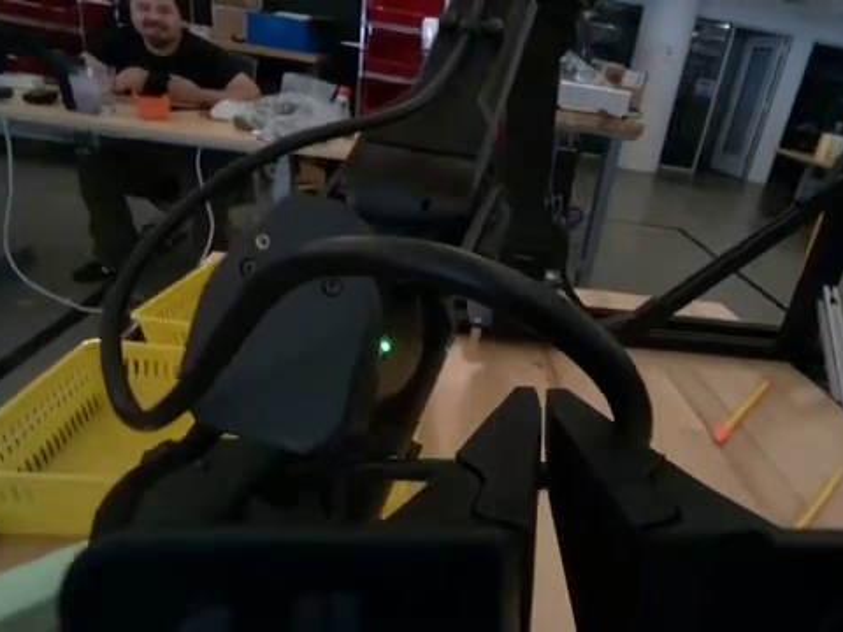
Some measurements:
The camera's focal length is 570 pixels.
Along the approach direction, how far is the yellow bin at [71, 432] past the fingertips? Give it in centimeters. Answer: 24.8
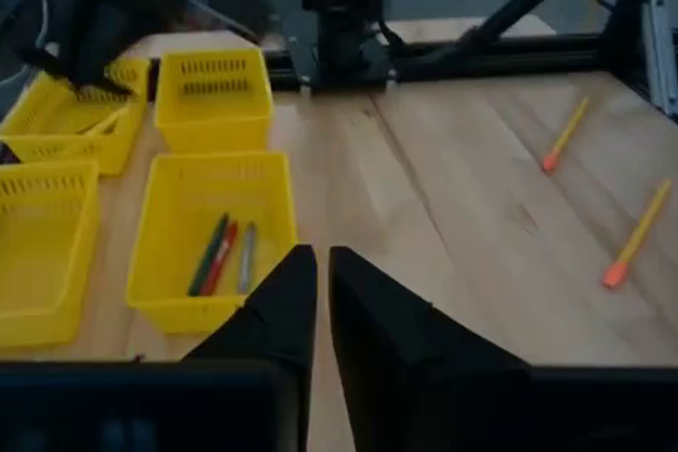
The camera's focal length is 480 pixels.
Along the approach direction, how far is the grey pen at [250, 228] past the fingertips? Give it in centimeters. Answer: 28.3
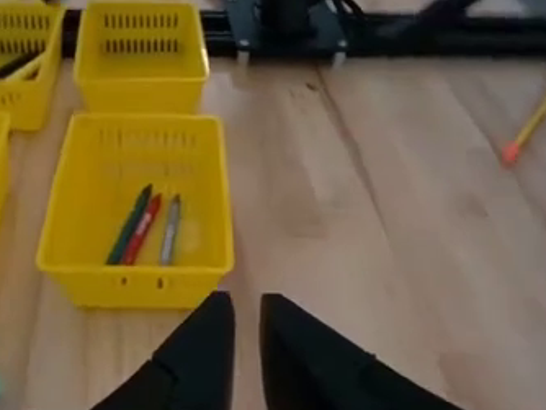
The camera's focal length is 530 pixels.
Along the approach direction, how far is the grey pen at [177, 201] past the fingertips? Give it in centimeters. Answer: 29.6
